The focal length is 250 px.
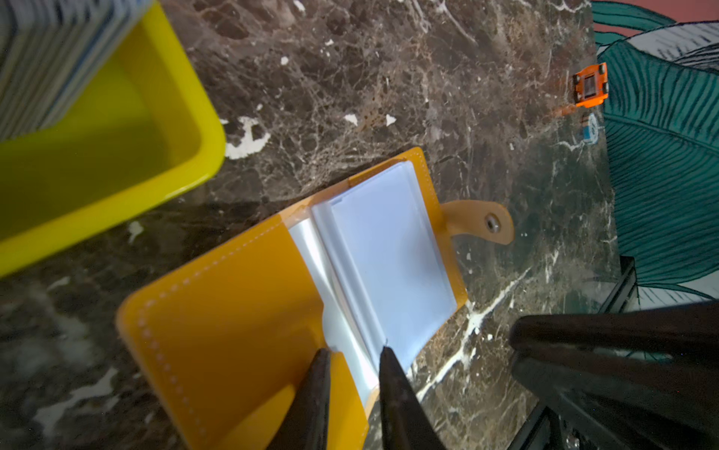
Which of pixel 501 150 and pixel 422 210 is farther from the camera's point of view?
pixel 501 150

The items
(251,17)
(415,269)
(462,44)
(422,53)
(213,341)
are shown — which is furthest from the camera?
(462,44)

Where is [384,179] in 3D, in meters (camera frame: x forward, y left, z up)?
(0.134, -0.017, 0.019)

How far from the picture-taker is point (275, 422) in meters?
0.079

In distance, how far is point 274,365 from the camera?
0.081 meters

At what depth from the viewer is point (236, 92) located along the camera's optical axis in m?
0.106

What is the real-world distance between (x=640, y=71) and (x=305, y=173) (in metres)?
0.616

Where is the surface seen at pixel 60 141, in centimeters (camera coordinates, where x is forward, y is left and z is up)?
(7.5, 8.7, 2.1)

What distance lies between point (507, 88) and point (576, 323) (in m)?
0.213

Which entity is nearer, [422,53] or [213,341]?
[213,341]

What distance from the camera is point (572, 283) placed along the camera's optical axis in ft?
0.995

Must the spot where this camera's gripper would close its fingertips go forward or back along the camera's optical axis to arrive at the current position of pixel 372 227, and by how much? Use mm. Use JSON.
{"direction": "forward", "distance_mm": 34}

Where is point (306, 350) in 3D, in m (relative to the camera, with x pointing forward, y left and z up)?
(0.093, 0.017, -0.046)

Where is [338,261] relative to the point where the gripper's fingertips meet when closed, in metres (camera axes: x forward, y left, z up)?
(0.023, 0.006, 0.032)

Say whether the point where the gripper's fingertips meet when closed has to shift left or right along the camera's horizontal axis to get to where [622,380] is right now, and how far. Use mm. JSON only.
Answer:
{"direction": "right", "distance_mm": 82}

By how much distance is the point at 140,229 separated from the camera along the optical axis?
8.7 centimetres

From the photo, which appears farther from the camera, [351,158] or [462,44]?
[462,44]

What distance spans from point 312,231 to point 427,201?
0.258 ft

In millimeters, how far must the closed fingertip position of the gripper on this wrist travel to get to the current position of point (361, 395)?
38

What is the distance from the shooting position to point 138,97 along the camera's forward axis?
85mm

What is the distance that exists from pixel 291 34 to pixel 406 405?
14.4cm

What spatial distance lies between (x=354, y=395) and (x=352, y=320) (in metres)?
0.030

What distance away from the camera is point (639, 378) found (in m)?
0.074

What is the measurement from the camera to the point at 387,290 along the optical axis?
132 mm

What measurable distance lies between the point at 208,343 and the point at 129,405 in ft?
0.157

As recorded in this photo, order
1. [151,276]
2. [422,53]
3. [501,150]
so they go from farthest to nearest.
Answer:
[501,150]
[422,53]
[151,276]

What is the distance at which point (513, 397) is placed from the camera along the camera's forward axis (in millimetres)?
218
